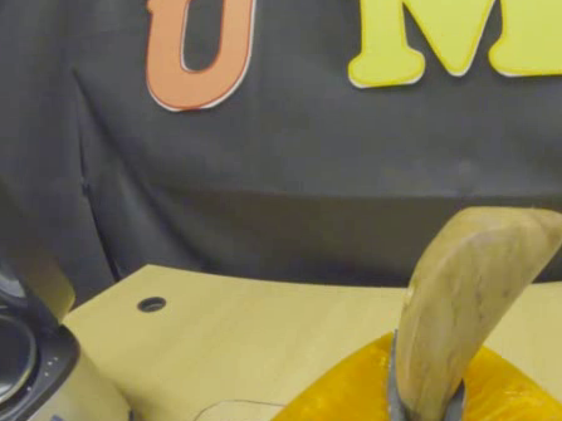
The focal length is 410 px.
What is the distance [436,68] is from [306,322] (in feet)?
1.44

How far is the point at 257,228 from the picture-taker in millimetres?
753

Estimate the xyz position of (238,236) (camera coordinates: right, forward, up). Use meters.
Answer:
(-0.083, 0.789, -0.056)

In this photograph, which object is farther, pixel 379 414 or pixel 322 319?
pixel 322 319

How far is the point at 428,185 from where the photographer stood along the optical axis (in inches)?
21.67

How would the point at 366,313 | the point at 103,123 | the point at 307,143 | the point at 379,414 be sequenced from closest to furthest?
1. the point at 379,414
2. the point at 366,313
3. the point at 307,143
4. the point at 103,123

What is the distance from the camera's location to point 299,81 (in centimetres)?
61.8

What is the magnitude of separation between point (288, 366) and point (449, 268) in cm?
43.8

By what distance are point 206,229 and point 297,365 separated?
1.385 ft

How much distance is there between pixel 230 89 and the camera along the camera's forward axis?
0.69 m

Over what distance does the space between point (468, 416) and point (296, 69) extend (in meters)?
0.62

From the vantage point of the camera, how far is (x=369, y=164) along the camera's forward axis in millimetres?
590

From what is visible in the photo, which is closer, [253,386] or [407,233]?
[253,386]

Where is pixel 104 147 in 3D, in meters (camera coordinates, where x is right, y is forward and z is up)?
(-0.441, 0.932, 0.157)

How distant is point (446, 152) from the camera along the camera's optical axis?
52.2 cm

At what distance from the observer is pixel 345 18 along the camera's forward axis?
1.813 feet

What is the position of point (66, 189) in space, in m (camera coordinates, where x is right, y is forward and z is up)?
(-0.558, 0.939, 0.047)

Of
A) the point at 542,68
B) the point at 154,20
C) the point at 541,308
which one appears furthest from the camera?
the point at 154,20

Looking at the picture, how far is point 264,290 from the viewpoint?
0.69m

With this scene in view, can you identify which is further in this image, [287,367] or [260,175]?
[260,175]

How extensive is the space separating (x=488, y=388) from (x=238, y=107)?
2.183 feet

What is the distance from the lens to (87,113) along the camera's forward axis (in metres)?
0.91

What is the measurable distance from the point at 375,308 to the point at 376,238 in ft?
0.42
